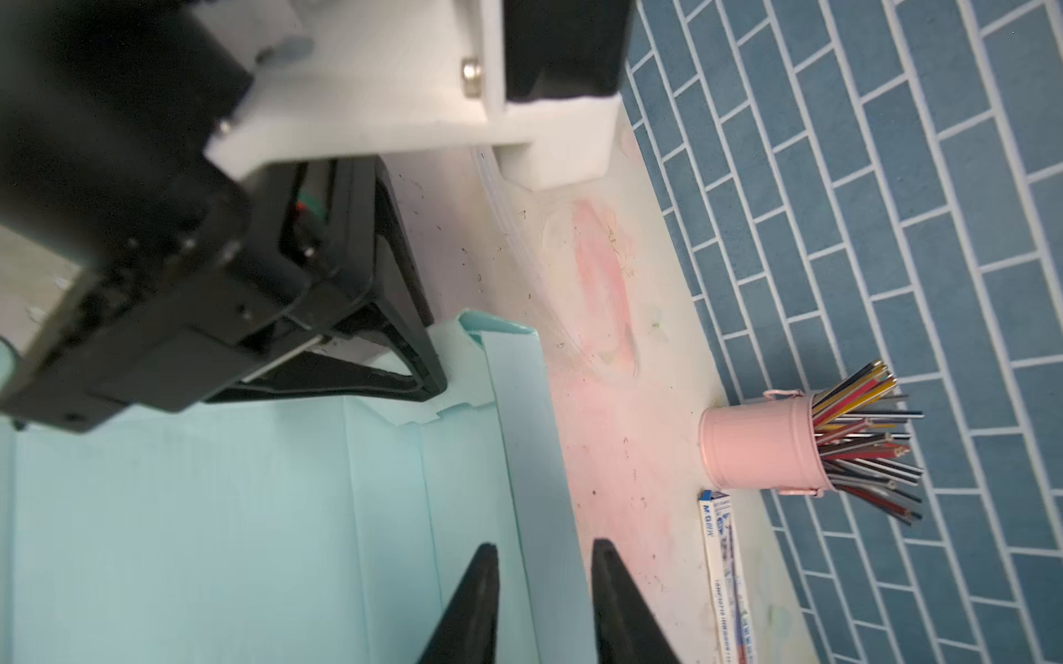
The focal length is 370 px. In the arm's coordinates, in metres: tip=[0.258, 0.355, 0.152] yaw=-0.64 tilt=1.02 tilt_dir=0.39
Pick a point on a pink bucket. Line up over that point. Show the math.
Pink bucket: at (758, 439)
Spot straight below the gripper: (365, 529)
Gap right in the image ≈ 0.373 m
Gap up in the image ≈ 0.068 m
Image right, in the arm's axes = (cos(yaw), sin(yaw)) = (cos(-0.64), sin(-0.64)) = (0.802, -0.597)
Image up, in the arm's axes = (-sin(yaw), cos(yaw)) = (0.597, 0.802)
Move = gap right × image right + gap up × image up = 0.373 × (0.802, -0.597) + 0.068 × (0.597, 0.802) = (0.340, -0.168) m
Goal = tip + move = (0.258, 0.355) + (0.340, -0.168) = (0.598, 0.187) m
Length of the move = √(0.340² + (-0.168)²) = 0.379 m
Already lined up (within 0.02 m)? 0.379 ≥ 0.02, so no
